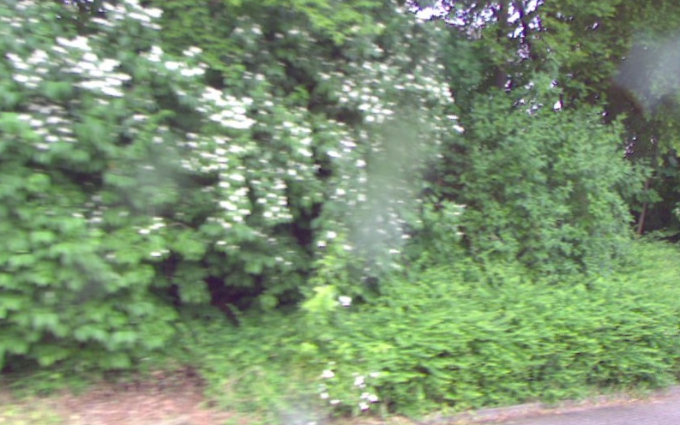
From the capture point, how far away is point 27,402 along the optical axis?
7.27m

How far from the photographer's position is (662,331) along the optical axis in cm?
1086

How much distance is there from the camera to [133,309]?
7551 mm

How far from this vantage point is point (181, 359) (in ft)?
27.1

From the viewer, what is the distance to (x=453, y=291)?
9.74 metres

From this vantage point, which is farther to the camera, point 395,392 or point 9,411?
point 395,392

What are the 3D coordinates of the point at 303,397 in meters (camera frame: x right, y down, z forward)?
(-0.36, 1.70, 8.06)

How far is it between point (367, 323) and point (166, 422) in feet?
7.97

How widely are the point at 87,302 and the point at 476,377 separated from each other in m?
4.23

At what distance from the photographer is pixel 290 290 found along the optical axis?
30.1 ft

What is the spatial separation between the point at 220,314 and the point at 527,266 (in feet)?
13.3

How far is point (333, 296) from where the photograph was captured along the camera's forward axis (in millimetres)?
8681

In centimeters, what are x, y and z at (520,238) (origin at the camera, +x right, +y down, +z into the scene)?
(222, 34, 1104)

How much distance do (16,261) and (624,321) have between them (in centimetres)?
715

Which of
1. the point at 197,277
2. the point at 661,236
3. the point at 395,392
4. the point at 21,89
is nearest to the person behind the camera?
the point at 21,89

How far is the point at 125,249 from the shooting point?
7429 millimetres

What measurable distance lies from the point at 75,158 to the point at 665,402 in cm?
726

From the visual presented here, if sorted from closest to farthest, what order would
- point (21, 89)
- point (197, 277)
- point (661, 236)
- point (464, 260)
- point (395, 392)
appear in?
point (21, 89), point (197, 277), point (395, 392), point (464, 260), point (661, 236)

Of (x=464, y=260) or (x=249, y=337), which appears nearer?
(x=249, y=337)

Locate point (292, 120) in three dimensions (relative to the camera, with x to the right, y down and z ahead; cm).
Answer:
(-49, -88, 864)

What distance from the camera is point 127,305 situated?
7.61m

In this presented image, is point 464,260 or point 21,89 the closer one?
point 21,89

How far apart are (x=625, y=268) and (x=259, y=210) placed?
6.64 m
